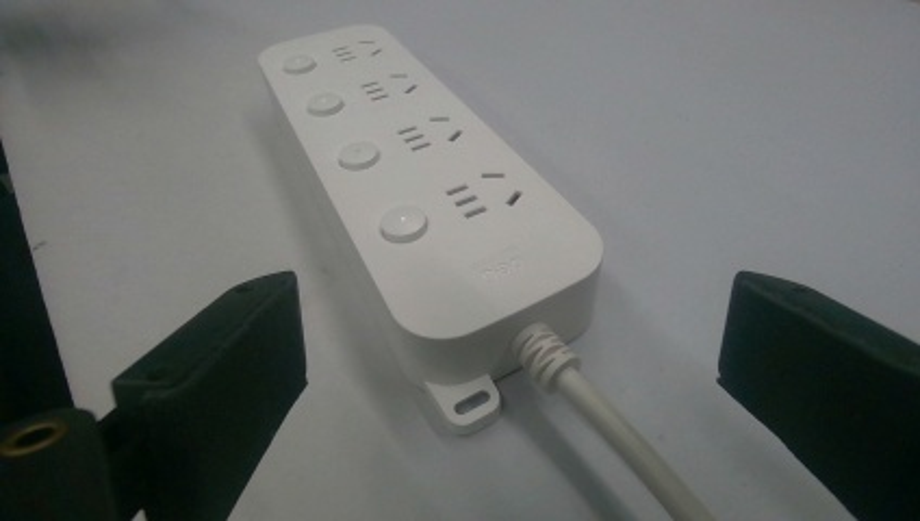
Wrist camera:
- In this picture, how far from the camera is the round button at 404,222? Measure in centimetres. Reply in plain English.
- In camera coordinates, the round button at 404,222 has a depth of 15 centimetres.
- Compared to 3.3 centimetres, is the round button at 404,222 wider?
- No
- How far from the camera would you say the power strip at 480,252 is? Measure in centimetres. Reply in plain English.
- The distance from the camera to the power strip at 480,252 is 14 centimetres.
